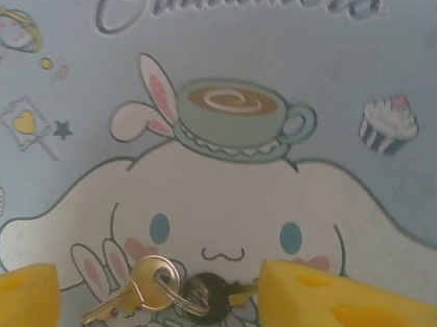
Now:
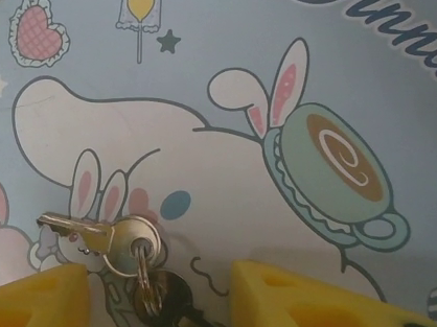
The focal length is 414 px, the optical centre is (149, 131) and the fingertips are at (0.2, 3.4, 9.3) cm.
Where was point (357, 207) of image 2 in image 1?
[268, 124]
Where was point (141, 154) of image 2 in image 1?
[109, 216]
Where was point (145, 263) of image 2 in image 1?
[170, 286]
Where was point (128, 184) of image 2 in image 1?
[118, 244]
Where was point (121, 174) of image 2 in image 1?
[108, 241]
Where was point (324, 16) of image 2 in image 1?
[143, 27]
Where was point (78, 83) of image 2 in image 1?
[28, 208]
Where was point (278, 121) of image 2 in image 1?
[173, 116]
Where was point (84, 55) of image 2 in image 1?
[17, 187]
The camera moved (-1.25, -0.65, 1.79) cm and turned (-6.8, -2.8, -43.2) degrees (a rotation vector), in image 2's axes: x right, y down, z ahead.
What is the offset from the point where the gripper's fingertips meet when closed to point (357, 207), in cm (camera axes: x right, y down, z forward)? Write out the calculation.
In image 1: (268, 124)
Lens distortion: small
Without the rotation = (268, 124) rotated by (6.8, 2.8, 43.2) degrees = (278, 171)
Shift in x = 278 − 357 = -79 px
Pixels from centre = 278 − 149 = 129 px
Depth = (focal length × move right − pixels from centre × move ahead) ÷ shift = (414 × (-1.25) − 129 × 1.79) ÷ (-79) = (-517.5 − 230.91) ÷ (-79) = -748.41 ÷ (-79) = 9.5 cm
Right of the camera = (x − centre x) × depth ÷ focal length = (357 − 149) × 9.5 ÷ 414 = 4.8 cm
Down from the camera = (y − centre y) × depth ÷ focal length = (207 − 131) × 9.5 ÷ 414 = 1.7 cm
From the fingertips = (right, down, depth) − fingertips = (4.8, 1.7, 9.5) − (0.2, 3.4, 9.3) = (4.6, -1.7, 0.2) cm
Is that point where the fingertips would close? maybe
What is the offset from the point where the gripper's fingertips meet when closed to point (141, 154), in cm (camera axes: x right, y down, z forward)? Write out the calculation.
In image 1: (109, 216)
Lens distortion: small
Without the rotation = (109, 216) rotated by (6.8, 2.8, 43.2) degrees = (99, 128)
Shift in x = 99 − 141 = -42 px
Pixels from centre = 99 − 149 = -50 px
Depth = (focal length × move right − pixels from centre × move ahead) ÷ shift = (414 × (-1.25) − (-50) × 1.79) ÷ (-42) = (-517.5 − (-89.5)) ÷ (-42) = -428 ÷ (-42) = 10.2 cm
Right of the camera = (x − centre x) × depth ÷ focal length = (141 − 149) × 10.2 ÷ 414 = -0.2 cm
Down from the camera = (y − centre y) × depth ÷ focal length = (154 − 131) × 10.2 ÷ 414 = 0.6 cm
From the fingertips = (right, down, depth) − fingertips = (-0.2, 0.6, 10.2) − (0.2, 3.4, 9.3) = (-0.4, -2.8, 0.9) cm
Is that point where the fingertips would close? no
